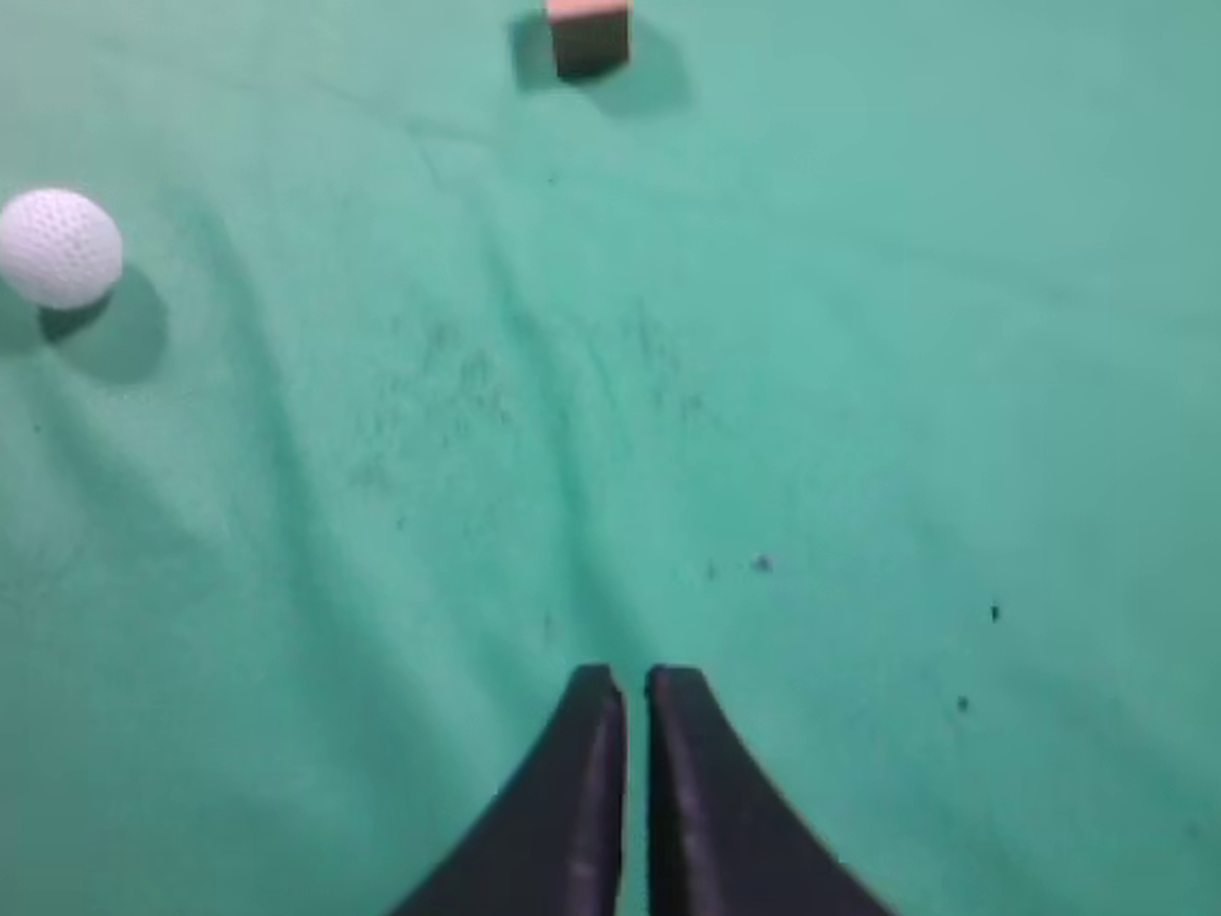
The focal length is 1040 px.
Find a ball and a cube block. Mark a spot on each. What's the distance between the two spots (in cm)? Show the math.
Ball: at (56, 246), depth ≈ 35.9 cm
Cube block: at (585, 22), depth ≈ 39.6 cm
Gap across the image ≈ 20.0 cm
Depth gap = 39.6 - 35.9 = 3.7 cm
Total distance = sqrt(gap across the image^2 + depth gap^2) = sqrt(20.0^2 + 3.7^2) = 20.3 cm
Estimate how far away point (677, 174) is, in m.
0.407
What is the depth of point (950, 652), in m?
0.343
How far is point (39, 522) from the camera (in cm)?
36.4
